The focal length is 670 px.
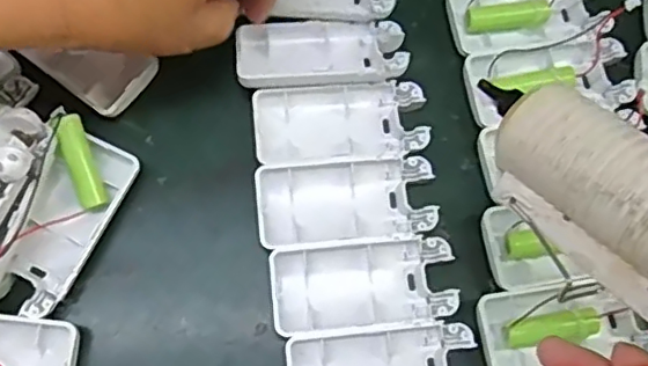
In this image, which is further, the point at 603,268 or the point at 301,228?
the point at 301,228

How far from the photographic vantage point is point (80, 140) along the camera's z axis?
34.9 centimetres

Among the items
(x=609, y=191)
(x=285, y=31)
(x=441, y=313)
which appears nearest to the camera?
(x=609, y=191)

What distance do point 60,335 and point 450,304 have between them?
199mm

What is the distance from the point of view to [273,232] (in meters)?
0.36

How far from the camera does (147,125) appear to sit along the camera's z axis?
38.1 centimetres

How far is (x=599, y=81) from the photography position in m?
0.39

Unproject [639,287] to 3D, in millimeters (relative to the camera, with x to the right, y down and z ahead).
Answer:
(102, 34, 216)

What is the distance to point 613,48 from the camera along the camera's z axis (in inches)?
15.21

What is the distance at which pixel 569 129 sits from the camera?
0.752 ft

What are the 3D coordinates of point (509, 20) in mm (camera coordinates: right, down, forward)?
(109, -95, 391)

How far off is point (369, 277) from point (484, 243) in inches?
2.57

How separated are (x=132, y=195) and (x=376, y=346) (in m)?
0.15

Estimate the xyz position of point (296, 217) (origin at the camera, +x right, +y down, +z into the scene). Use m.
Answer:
(-0.015, 0.019, 0.361)

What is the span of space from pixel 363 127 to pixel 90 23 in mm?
158

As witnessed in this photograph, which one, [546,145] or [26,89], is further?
[26,89]

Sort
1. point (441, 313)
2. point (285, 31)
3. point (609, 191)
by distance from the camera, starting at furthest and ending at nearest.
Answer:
point (285, 31) > point (441, 313) > point (609, 191)

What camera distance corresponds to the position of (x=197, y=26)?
0.32 metres

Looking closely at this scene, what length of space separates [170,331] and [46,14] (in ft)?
0.55

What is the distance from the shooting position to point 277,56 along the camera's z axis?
1.273ft

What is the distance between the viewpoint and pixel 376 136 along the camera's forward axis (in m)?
0.38

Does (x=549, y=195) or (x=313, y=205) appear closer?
(x=549, y=195)
